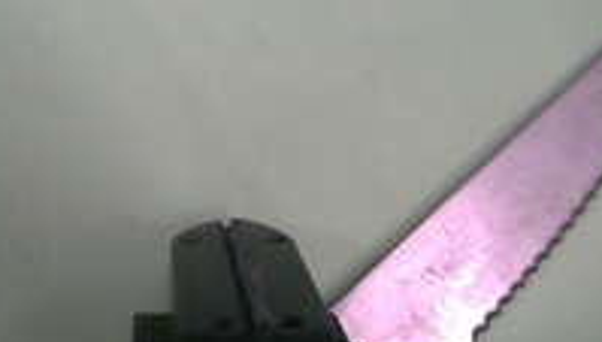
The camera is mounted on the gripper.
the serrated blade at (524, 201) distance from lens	11.7 centimetres
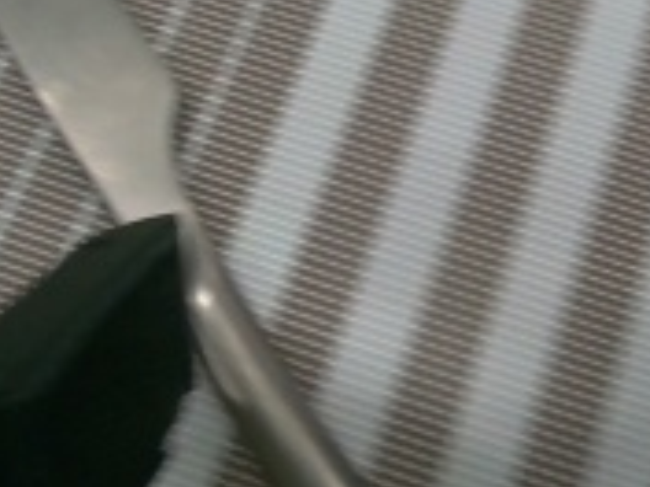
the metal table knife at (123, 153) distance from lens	14.4 centimetres
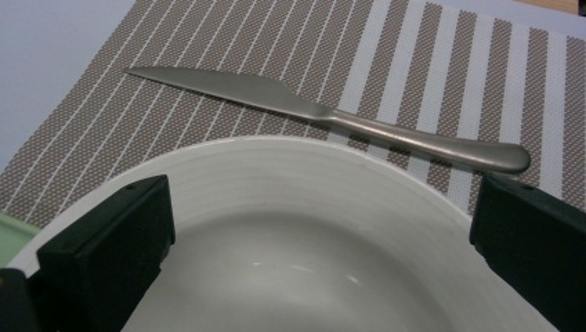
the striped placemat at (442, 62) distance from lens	18.5 centimetres
